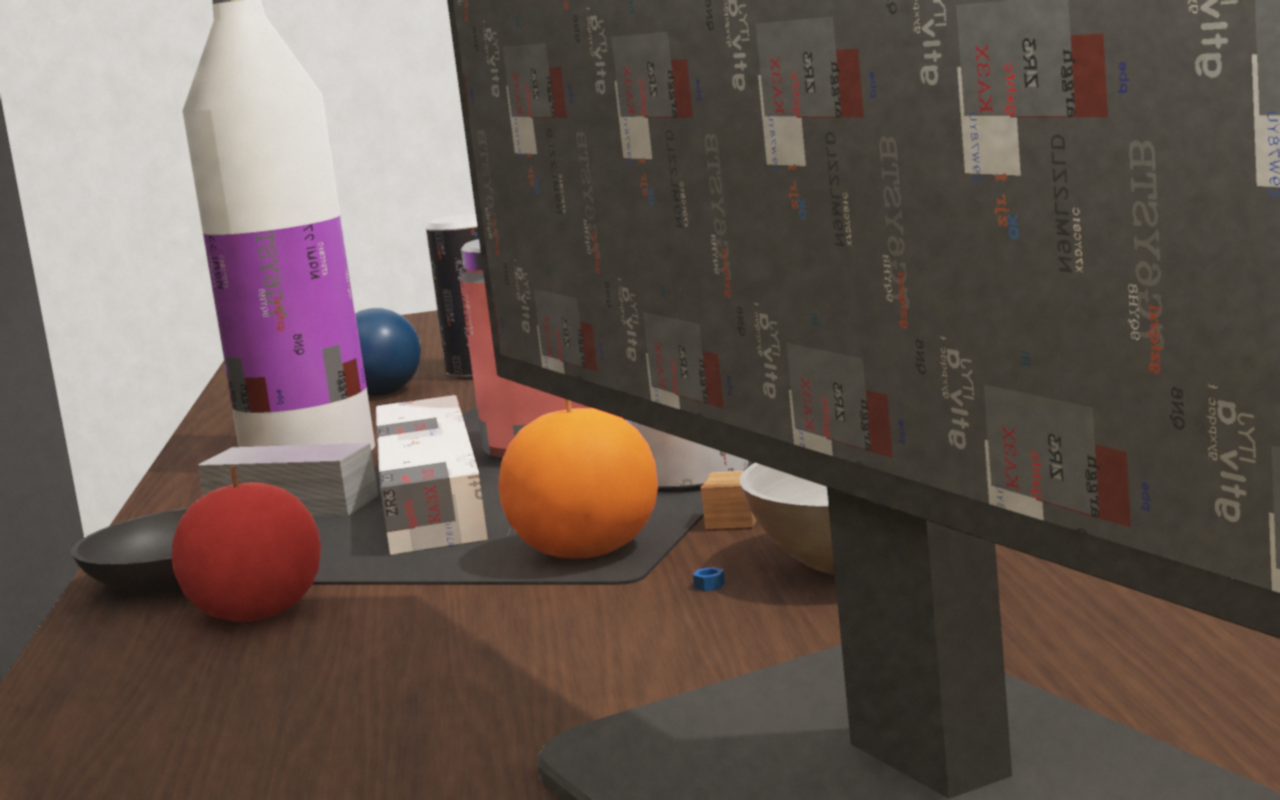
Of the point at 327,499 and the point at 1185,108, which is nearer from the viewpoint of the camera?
the point at 1185,108

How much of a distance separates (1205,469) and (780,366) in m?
0.187

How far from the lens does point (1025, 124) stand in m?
0.438

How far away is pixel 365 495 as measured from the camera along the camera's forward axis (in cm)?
101.7

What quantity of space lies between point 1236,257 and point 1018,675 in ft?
1.025

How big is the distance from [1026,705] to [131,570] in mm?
458

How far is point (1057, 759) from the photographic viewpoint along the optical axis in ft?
1.866

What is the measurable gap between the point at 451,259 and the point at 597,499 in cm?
53.5

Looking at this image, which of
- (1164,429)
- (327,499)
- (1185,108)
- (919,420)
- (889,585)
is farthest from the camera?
(327,499)

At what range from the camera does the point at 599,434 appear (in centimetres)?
84.0

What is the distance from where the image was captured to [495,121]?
0.741 metres

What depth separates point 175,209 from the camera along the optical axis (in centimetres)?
438.8

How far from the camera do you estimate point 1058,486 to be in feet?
1.494

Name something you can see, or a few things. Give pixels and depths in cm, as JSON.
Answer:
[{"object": "bottle", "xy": [274, 238], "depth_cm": 109.1}, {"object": "cube", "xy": [725, 503], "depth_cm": 88.7}]

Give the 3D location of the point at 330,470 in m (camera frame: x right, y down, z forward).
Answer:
(-0.175, 0.040, 0.993)

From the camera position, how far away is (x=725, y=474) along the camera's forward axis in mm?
902

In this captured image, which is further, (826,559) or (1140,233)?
(826,559)

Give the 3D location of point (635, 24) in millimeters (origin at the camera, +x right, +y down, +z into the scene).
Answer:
(-2, -131, 612)
